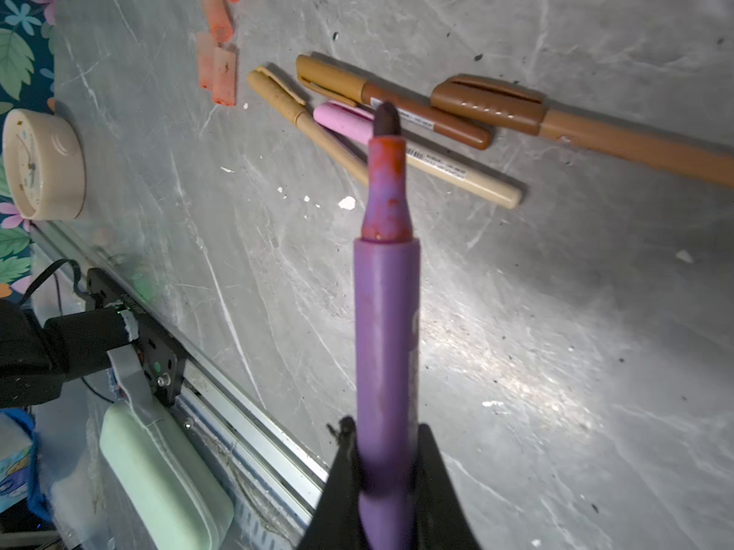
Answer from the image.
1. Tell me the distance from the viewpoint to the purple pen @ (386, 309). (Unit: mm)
66
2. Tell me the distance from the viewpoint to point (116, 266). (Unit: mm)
396
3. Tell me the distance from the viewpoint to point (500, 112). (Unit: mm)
145
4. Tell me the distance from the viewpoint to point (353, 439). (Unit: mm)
82
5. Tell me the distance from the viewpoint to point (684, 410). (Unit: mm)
133
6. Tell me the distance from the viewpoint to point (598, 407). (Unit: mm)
150
